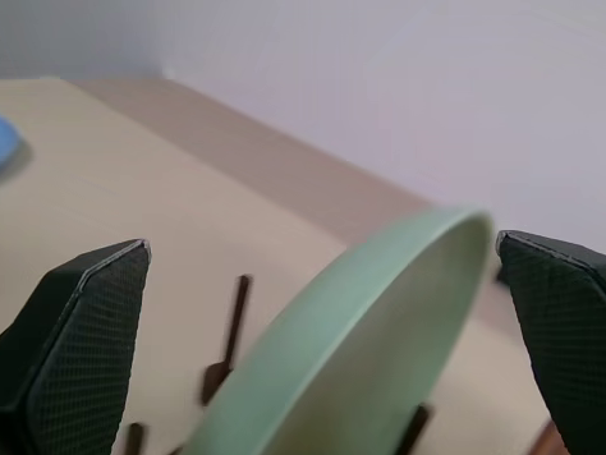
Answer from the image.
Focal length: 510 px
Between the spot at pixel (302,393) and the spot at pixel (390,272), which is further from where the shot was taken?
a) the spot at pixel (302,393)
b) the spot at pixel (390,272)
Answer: b)
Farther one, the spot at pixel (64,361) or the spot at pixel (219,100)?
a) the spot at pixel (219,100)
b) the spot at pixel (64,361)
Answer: a)
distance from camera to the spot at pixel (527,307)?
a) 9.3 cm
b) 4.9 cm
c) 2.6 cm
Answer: a)
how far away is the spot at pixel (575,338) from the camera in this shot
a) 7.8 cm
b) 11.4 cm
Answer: a)
